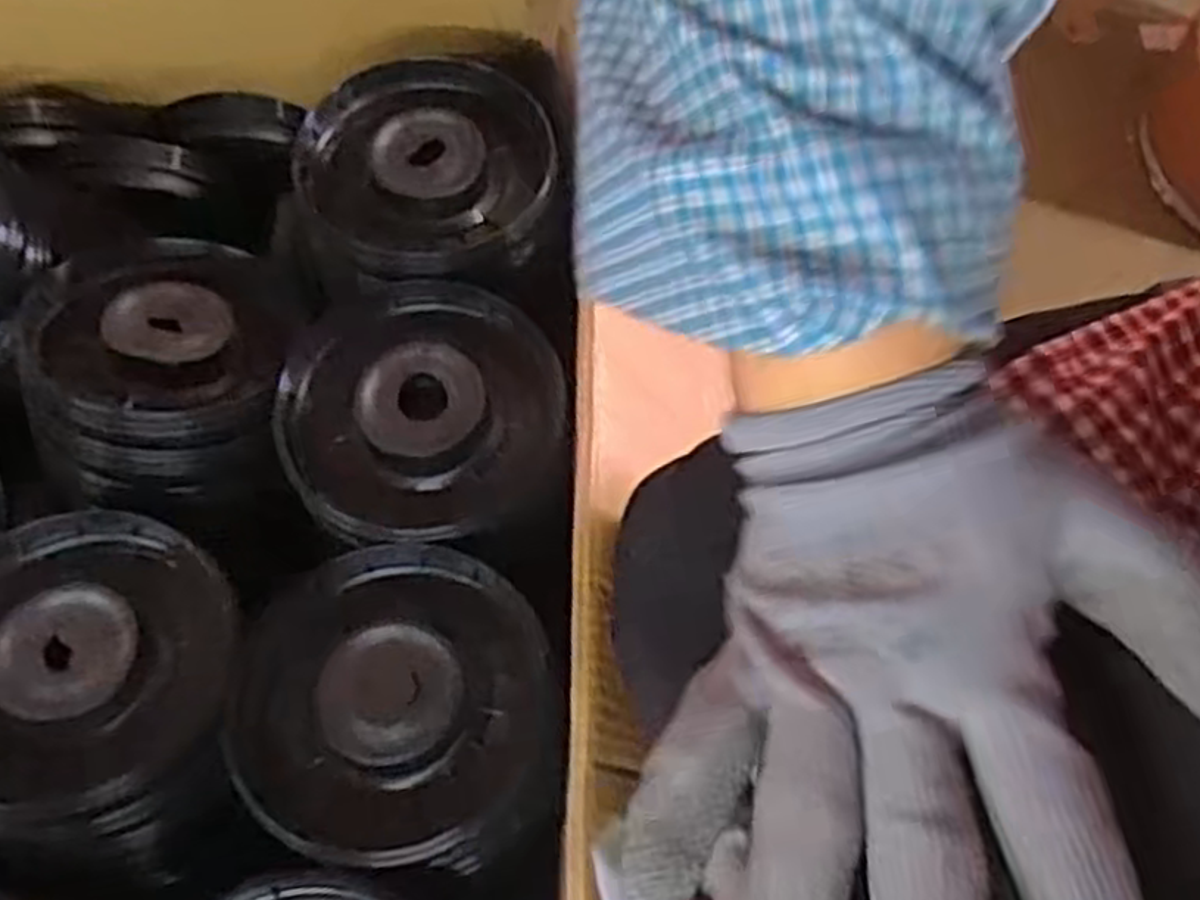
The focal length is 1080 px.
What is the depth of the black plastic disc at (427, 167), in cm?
59.7
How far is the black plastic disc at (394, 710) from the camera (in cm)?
47.5
